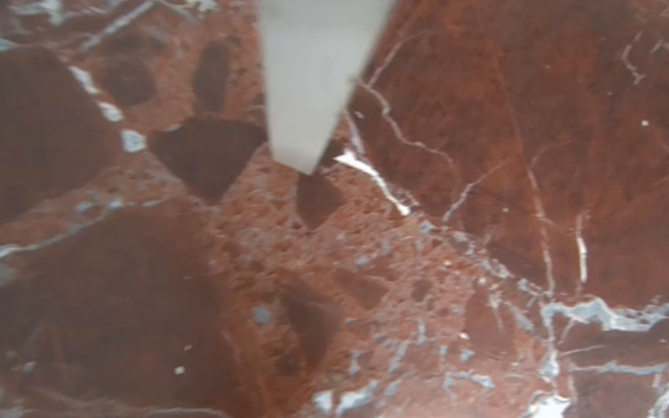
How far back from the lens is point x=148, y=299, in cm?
about 12.0 centimetres
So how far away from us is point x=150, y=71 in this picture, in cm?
about 12.5 centimetres
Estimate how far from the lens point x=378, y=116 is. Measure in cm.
about 13.2 centimetres
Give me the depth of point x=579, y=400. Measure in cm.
about 13.2 centimetres
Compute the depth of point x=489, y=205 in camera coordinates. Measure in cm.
about 13.4 centimetres
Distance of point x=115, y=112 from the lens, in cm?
about 12.3 centimetres
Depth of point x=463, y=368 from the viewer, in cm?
about 12.9 centimetres
